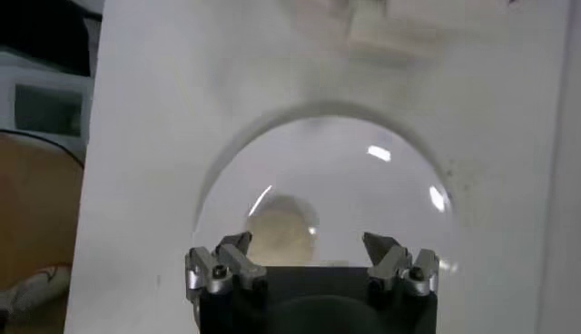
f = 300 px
Input: Of the surface at (368, 69) and the surface at (21, 111), which has the smaller depth?
Output: The closer one is the surface at (368, 69).
Input: depth of the surface at (125, 73)
Measure in centimetres. A rough figure will do.
Output: The camera is 34 centimetres from the surface at (125, 73).
Input: depth of the surface at (165, 198)
Measure in centimetres. A rough figure will do.
Output: 34 centimetres.
Input: How far apart, point to point, are the surface at (368, 69) and the surface at (165, 198)? Measure in centimetres. A rough figure will do.
Output: Just about 29 centimetres.
Input: In this picture, how far from the camera is the surface at (530, 196)? Measure in centimetres. A rough figure will do.
Output: Approximately 40 centimetres.
Input: Compute the depth of the surface at (178, 285) in camera coordinates. Measure in centimetres. A rough figure will do.
Output: It's about 35 centimetres away.
